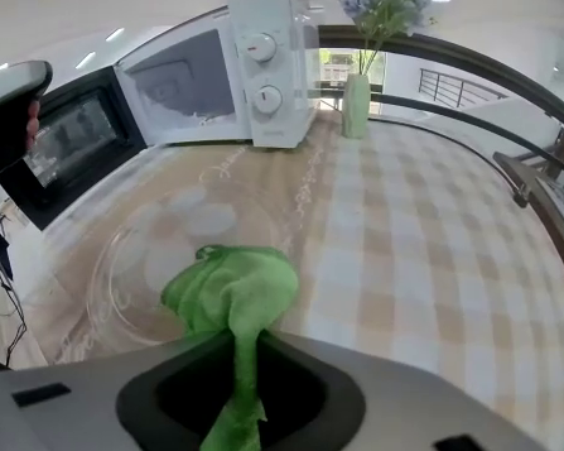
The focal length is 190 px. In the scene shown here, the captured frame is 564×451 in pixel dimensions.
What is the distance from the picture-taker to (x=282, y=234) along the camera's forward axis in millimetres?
200

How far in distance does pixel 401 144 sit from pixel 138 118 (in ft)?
2.044

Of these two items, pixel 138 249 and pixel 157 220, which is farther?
pixel 157 220

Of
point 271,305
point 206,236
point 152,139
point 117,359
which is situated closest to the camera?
point 117,359

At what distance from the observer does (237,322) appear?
0.097m

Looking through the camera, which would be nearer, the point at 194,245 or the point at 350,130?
the point at 194,245

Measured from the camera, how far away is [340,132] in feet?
1.355

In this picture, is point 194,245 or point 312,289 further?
point 194,245

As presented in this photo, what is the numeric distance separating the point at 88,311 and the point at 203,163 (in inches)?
12.14

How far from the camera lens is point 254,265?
0.396 feet

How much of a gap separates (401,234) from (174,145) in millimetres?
529

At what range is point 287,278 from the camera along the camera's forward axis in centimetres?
12.3

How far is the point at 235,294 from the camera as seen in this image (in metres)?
0.107

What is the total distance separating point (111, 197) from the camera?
290mm

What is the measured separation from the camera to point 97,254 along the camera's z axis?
0.185 m

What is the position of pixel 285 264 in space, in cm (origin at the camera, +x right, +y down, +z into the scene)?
(0.3, 2.6, 12.8)

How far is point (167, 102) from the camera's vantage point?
0.461 m

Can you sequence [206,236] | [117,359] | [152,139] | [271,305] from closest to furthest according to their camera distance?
[117,359], [271,305], [206,236], [152,139]

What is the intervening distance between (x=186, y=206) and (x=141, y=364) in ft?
0.745

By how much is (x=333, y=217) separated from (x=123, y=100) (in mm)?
540

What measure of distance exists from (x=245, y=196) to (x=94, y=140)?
41.9 centimetres

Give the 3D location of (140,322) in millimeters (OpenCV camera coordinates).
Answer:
(-123, 88, 128)

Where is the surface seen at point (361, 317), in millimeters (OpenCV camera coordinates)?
(63, 70, 137)
